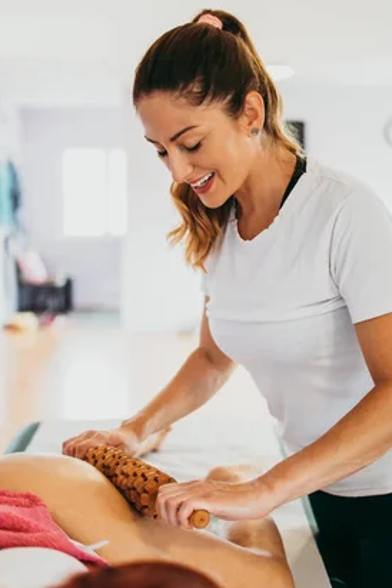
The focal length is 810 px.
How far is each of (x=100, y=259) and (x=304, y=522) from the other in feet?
25.6

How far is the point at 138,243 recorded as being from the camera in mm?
7022

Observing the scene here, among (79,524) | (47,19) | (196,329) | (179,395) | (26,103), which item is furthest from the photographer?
(26,103)

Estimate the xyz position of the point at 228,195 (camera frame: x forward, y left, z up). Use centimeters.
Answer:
(118, -5, 14)

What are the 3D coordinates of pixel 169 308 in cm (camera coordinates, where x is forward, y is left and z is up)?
(715, 24, -13)

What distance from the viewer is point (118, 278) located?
928cm

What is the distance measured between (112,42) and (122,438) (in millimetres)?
4137

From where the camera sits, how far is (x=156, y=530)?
4.24ft

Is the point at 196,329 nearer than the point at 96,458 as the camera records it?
No

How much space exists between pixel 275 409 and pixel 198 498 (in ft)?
1.01

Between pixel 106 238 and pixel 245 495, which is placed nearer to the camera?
pixel 245 495

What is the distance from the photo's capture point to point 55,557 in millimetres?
1004

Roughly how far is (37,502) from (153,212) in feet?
19.1

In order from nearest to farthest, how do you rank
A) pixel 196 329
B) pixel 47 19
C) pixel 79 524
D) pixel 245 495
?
pixel 245 495, pixel 79 524, pixel 47 19, pixel 196 329

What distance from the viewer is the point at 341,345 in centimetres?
118

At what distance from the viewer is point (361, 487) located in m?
1.23

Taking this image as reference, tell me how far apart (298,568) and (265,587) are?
0.65 ft

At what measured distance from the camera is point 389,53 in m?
5.66

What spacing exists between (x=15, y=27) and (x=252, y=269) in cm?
404

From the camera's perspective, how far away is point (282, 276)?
45.9 inches

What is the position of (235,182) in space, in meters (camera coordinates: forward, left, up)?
(1.17, -0.06, 0.16)

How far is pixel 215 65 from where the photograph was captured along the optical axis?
1.07m

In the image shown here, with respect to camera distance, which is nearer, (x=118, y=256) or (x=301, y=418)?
(x=301, y=418)
